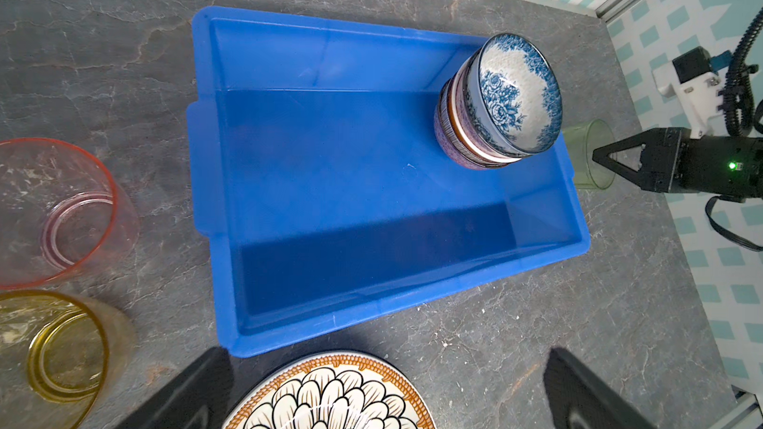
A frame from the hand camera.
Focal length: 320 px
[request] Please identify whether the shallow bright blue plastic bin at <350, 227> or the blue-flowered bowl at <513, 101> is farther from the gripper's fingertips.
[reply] blue-flowered bowl
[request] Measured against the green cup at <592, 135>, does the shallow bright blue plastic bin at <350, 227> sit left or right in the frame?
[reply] left
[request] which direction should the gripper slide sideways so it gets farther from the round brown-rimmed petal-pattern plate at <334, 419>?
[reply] right
